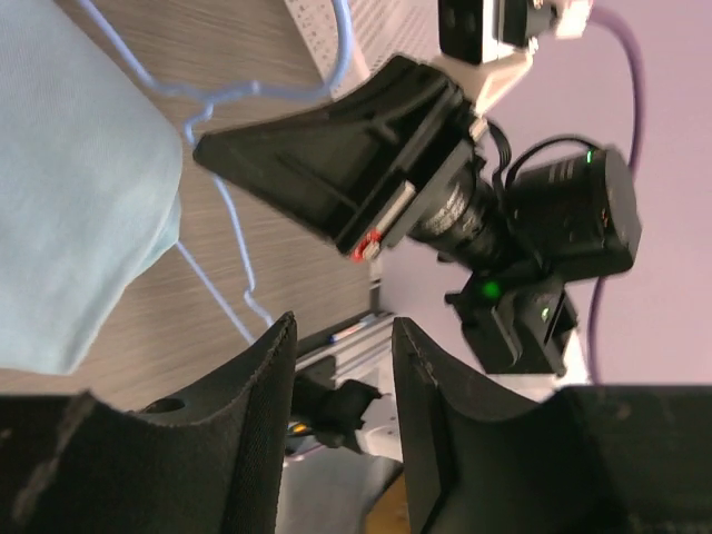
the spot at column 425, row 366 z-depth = 9.7 cm
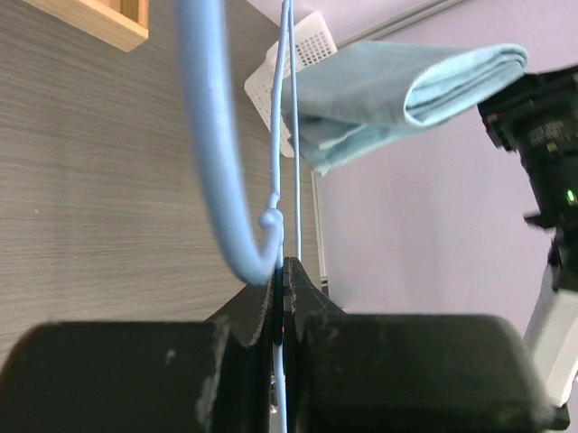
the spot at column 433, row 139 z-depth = 86.6 cm
